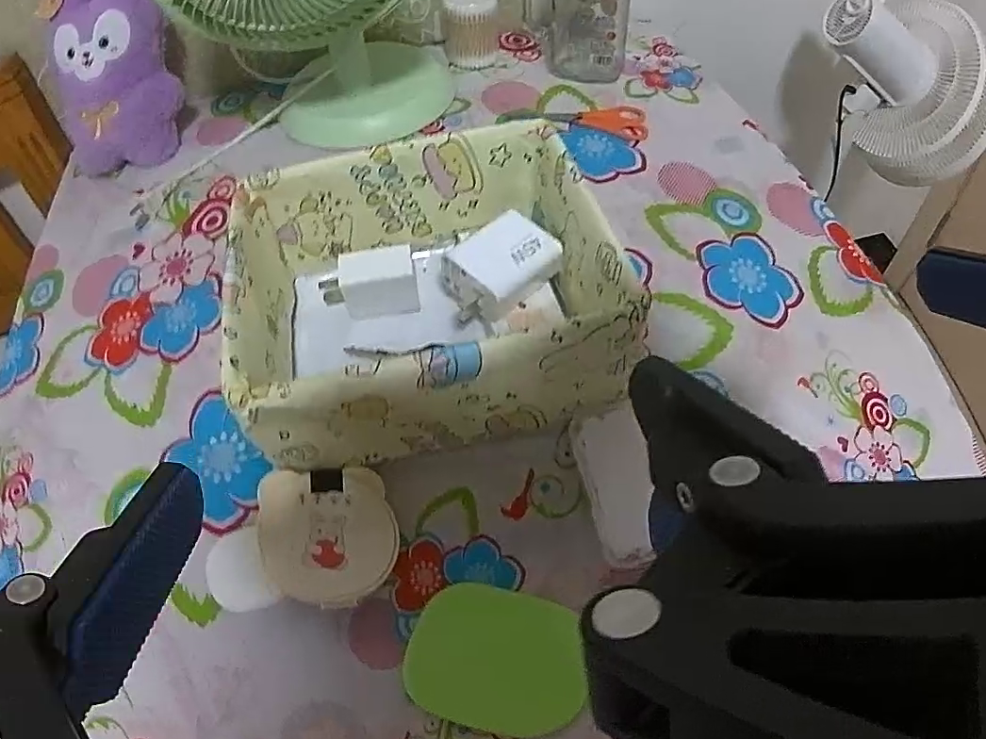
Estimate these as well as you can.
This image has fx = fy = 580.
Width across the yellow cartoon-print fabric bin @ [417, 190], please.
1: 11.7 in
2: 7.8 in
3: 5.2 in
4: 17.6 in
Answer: 2
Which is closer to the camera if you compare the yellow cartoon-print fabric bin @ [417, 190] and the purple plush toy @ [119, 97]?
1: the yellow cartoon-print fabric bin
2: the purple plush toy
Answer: 1
